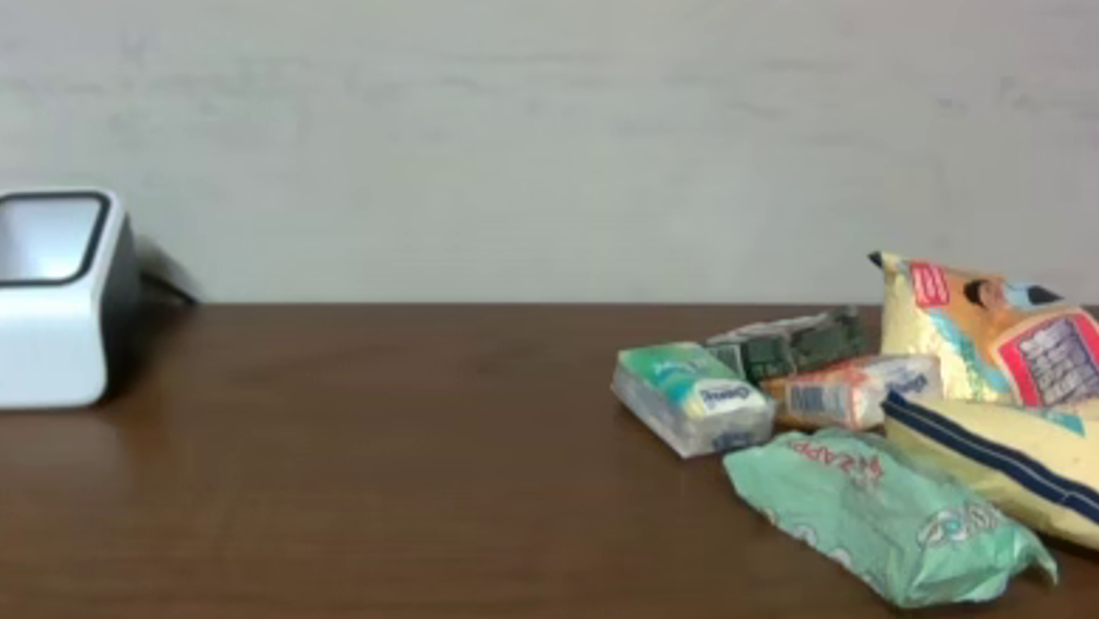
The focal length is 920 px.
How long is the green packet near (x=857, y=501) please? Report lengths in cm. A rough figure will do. Estimated 10 cm.
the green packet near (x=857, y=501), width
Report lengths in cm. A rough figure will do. 5 cm, roughly.
